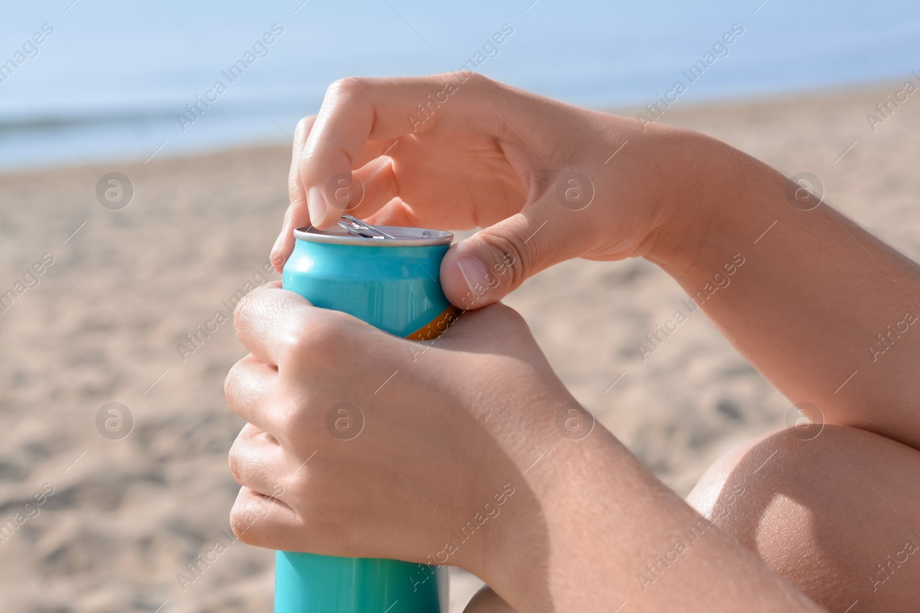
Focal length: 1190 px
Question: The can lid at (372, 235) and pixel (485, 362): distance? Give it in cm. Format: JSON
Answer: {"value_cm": 7.0}

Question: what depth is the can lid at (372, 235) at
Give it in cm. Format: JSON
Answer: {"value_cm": 41.1}

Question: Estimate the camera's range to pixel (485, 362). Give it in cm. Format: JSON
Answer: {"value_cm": 37.1}

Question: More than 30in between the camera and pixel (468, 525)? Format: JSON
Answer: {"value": false}

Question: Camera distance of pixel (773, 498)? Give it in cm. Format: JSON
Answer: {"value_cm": 42.1}

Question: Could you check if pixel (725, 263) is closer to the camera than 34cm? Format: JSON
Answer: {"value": false}

